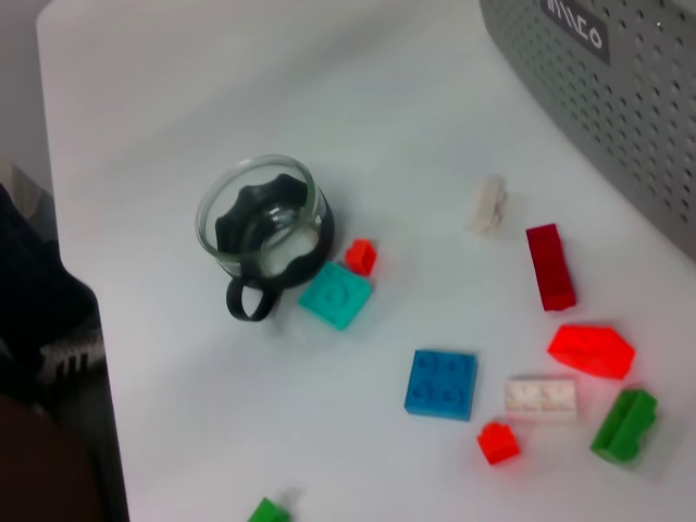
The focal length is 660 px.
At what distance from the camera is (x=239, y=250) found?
1.353 feet

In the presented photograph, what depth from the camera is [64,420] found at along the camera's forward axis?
4.590 ft

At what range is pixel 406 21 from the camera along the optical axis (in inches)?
19.42

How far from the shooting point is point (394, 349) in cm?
35.3

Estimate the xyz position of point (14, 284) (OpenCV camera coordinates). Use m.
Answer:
(-0.639, 0.037, 1.249)

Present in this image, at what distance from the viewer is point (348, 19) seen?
1.708 feet

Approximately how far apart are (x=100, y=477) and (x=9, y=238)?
1.610ft

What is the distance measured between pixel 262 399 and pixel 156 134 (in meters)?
0.268

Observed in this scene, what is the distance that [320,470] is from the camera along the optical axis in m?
0.332

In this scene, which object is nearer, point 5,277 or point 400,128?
point 400,128

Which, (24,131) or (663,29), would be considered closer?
(663,29)

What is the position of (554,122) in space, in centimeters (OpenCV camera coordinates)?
(11.8, -8.5, 39.4)

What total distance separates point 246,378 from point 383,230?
0.119 metres

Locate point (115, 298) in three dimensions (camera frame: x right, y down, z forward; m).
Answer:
(-0.164, 0.023, 0.453)

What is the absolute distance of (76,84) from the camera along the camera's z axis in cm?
61.6

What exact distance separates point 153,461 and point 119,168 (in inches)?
10.05

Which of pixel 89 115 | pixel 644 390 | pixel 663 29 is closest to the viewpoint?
pixel 663 29

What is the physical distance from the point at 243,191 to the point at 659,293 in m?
0.239

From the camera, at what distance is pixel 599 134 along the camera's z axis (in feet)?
1.055

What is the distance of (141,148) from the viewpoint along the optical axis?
0.530 meters

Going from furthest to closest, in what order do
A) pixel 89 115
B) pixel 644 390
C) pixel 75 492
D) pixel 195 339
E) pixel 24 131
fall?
pixel 75 492
pixel 24 131
pixel 89 115
pixel 195 339
pixel 644 390

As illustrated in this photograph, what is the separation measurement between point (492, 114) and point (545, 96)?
51 mm

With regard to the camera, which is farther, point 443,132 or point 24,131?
point 24,131
